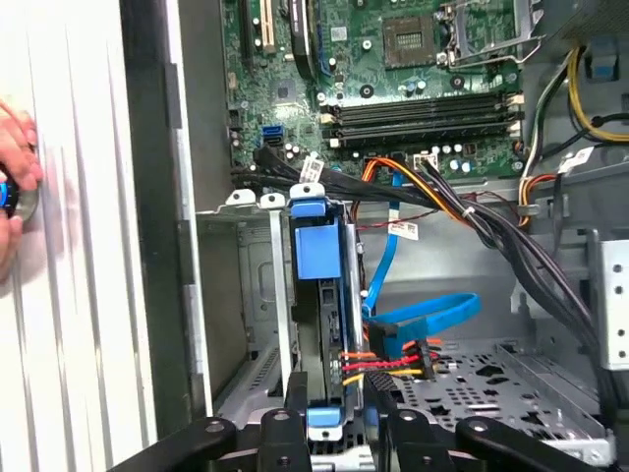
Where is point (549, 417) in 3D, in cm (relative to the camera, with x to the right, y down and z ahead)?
(13.6, 10.2, 22.1)

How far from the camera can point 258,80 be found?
337 millimetres

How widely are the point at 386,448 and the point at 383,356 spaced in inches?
3.22

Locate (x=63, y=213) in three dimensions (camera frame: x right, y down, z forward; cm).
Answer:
(-24.4, -2.6, 37.9)

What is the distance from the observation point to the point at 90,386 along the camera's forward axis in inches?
14.95

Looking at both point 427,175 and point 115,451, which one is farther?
point 115,451

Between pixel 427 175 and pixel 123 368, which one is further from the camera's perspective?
pixel 123 368

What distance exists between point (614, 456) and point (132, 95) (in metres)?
0.282

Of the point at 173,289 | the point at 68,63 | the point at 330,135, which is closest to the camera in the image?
the point at 173,289

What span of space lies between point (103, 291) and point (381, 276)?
27.1 centimetres

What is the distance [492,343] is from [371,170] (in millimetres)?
189

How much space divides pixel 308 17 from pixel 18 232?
0.321 meters

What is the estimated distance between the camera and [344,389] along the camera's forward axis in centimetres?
20.2

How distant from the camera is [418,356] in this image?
0.206 m

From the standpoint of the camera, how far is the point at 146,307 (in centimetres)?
18.8

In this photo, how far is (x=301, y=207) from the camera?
19.1 centimetres

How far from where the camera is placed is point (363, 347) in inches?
8.12

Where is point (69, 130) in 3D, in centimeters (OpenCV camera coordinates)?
(-23.6, -10.7, 37.5)

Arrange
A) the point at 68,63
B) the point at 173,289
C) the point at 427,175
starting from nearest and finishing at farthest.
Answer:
1. the point at 173,289
2. the point at 427,175
3. the point at 68,63

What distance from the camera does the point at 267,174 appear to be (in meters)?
0.296

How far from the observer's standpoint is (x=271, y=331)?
0.355m

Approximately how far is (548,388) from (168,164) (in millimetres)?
257
